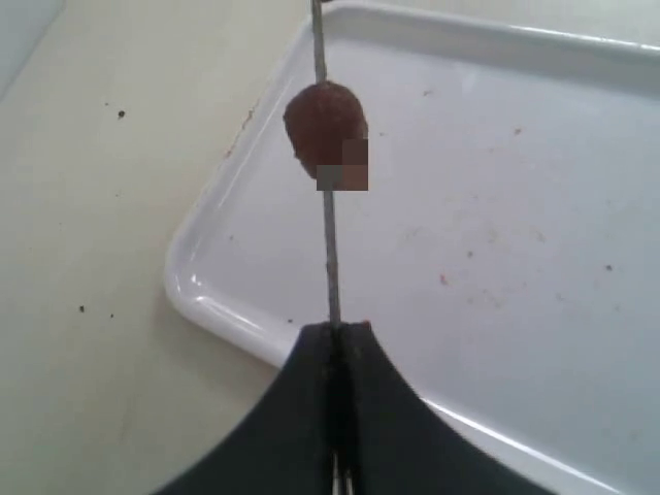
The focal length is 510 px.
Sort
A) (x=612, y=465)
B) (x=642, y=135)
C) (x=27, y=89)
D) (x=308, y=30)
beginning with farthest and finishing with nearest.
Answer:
(x=27, y=89), (x=308, y=30), (x=642, y=135), (x=612, y=465)

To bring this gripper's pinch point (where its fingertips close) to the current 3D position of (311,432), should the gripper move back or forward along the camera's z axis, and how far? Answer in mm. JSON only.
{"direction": "back", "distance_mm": 47}

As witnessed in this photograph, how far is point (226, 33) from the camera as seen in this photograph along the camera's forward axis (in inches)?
12.78

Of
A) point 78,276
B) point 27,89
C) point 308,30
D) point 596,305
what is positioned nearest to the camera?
point 596,305

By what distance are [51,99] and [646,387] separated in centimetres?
37.0

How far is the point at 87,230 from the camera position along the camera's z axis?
289 millimetres

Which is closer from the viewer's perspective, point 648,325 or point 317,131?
point 317,131

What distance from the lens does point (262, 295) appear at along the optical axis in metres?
0.240

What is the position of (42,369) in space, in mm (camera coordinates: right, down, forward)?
(-144, 73, 259)

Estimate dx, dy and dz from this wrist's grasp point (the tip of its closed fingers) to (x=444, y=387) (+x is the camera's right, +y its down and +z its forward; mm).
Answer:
(44, 32, 81)

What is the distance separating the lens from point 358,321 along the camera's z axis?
222mm

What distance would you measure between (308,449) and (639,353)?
16.6 centimetres

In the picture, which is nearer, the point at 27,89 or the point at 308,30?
the point at 308,30

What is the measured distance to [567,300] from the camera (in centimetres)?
20.1

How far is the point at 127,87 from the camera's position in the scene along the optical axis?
33.0cm

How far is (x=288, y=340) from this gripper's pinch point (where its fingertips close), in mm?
108

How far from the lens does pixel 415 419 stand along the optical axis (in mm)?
76

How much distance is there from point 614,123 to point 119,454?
10.41 inches

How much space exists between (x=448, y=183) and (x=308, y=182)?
0.069 meters

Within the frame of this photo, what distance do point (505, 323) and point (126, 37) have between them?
1.002 ft

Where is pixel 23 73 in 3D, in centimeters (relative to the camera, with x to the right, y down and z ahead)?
(-21.8, -10.8, 36.6)

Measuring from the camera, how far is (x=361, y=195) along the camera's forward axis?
24.7 centimetres

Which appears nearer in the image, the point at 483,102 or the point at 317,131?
the point at 317,131

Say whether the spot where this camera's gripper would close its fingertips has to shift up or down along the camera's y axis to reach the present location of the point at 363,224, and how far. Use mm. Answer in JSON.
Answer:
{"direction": "up", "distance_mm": 32}

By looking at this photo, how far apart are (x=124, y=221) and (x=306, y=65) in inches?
5.33

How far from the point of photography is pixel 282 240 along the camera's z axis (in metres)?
0.249

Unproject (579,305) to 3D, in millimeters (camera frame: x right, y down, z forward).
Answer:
(97, 31, 199)
